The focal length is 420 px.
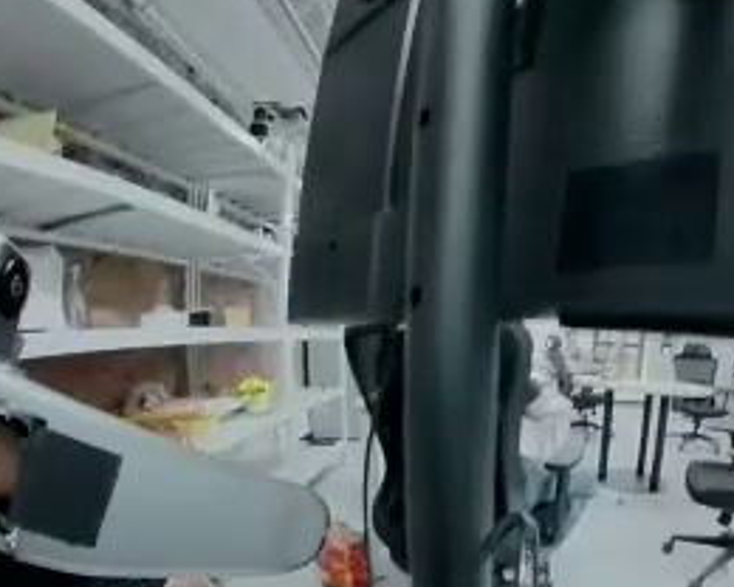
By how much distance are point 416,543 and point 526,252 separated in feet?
0.62

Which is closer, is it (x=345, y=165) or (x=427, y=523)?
(x=427, y=523)

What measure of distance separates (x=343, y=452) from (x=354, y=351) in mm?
2100

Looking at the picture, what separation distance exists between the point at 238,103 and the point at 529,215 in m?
2.98

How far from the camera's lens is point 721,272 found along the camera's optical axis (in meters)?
0.17

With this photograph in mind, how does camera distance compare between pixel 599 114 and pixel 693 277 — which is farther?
pixel 599 114

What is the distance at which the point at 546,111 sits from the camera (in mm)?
279

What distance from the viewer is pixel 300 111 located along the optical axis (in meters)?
3.12

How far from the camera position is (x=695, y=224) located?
0.595 feet

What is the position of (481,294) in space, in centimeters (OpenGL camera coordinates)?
(5.5, 0.1, -21.3)

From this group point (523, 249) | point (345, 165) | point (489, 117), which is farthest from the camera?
point (345, 165)

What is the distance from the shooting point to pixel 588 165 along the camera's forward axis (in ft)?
0.80

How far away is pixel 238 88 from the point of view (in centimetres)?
281.9

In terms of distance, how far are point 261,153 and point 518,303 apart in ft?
6.70

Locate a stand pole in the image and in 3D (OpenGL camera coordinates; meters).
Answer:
[464,227], at (0.046, 0.034, -0.215)

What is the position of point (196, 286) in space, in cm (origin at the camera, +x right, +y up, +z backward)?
(-94.4, 6.6, -254.5)

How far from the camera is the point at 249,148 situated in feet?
6.72

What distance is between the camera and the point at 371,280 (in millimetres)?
460
